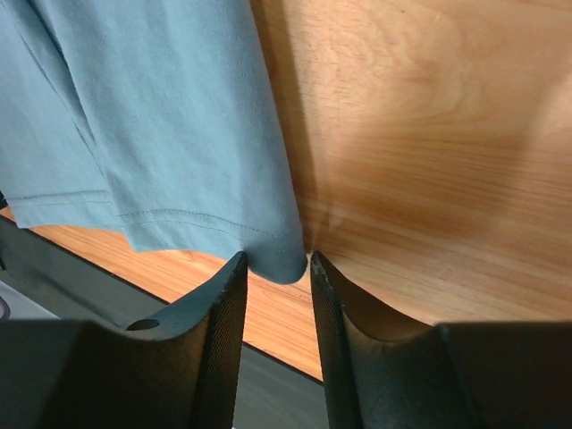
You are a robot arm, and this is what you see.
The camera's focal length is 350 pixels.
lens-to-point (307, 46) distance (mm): 103
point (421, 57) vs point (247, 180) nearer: point (421, 57)
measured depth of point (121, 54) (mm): 132
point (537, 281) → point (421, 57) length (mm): 78
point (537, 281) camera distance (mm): 107
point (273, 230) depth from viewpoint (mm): 134
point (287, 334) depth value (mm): 188
